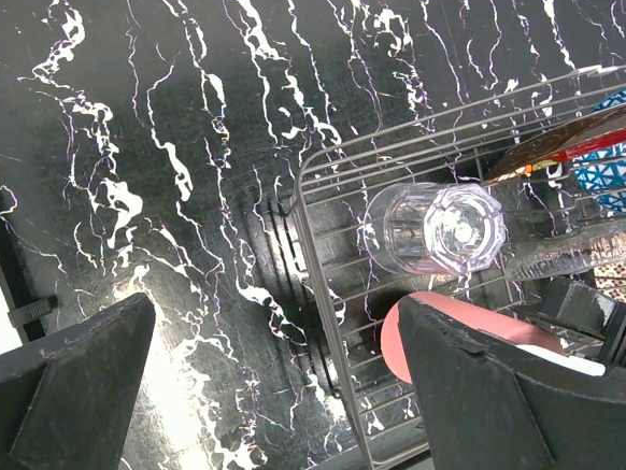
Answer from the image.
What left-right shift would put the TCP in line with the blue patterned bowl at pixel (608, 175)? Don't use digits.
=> right: three hundred thirty millimetres
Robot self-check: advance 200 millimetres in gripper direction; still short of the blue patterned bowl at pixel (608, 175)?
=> yes
